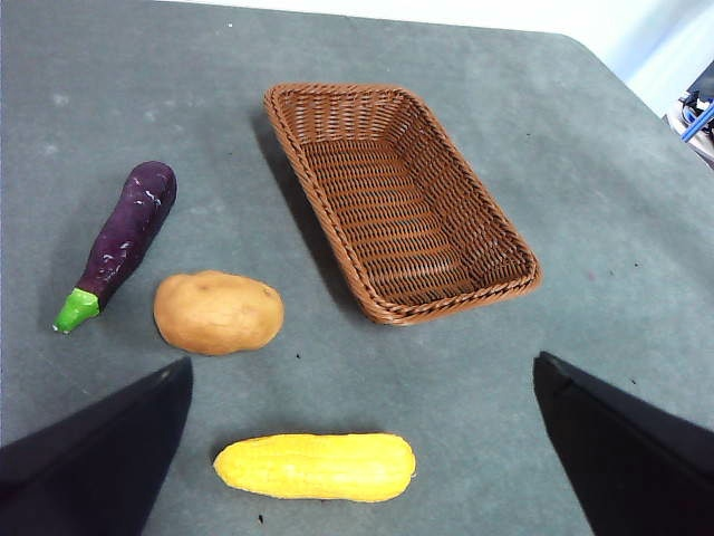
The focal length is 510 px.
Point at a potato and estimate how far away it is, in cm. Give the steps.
Location: (219, 314)
Edges: (153, 313), (283, 313)
Apparent size = 283 - 153 = 130 px
Actual size ~ 9.2 cm
Distance from the camera = focal length * actual size / apparent size = 510 * 9.2 / 130 = 36.1 cm
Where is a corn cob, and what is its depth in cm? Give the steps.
Location: (315, 468)
Edges: (213, 467), (416, 467)
Apparent size = 416 - 213 = 203 px
Actual size ~ 13.6 cm
Distance from the camera = focal length * actual size / apparent size = 510 * 13.6 / 203 = 34.2 cm
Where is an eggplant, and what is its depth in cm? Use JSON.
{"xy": [121, 242], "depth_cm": 38.4}
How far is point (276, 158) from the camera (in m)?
0.55
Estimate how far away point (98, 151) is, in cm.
47.5
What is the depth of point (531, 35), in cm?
99.4
